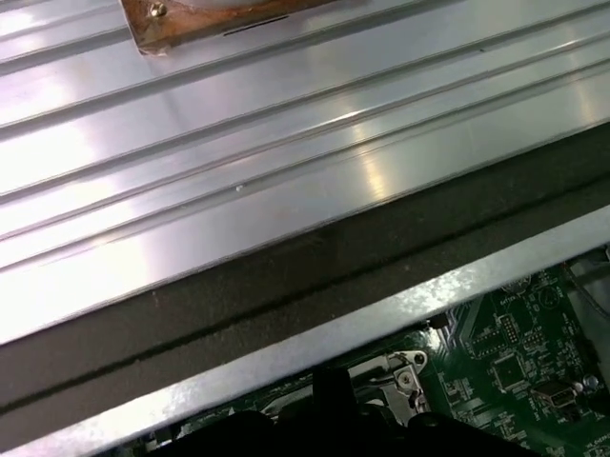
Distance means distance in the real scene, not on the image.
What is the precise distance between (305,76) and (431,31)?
0.302ft

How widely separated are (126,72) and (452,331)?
0.245 metres

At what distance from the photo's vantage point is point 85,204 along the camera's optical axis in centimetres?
21.9

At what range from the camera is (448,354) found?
20.5cm

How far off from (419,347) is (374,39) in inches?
7.68

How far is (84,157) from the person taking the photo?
0.728 ft

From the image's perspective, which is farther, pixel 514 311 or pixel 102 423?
pixel 514 311

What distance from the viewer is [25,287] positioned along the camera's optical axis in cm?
21.2

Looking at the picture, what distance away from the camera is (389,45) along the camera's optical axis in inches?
9.71

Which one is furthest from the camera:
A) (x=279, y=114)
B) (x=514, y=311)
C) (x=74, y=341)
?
(x=279, y=114)

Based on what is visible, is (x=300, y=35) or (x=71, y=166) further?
(x=300, y=35)

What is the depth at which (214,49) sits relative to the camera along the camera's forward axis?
0.236 meters

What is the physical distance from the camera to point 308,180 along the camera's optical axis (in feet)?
0.760

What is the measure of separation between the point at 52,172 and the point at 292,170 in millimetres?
141

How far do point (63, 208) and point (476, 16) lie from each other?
29.2 cm

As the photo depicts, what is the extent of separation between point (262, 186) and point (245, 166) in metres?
0.016

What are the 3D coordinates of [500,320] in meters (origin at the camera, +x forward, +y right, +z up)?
(0.210, 0.110, -0.049)

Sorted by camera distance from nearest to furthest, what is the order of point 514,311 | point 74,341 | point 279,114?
point 74,341 < point 514,311 < point 279,114

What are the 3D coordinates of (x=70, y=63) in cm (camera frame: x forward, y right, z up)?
(22.8, -14.4, 10.4)

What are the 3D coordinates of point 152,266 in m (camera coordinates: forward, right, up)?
(0.218, -0.089, -0.019)

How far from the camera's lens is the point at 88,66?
8.98 inches

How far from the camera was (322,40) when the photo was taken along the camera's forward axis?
0.244 m

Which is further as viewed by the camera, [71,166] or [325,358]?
[71,166]
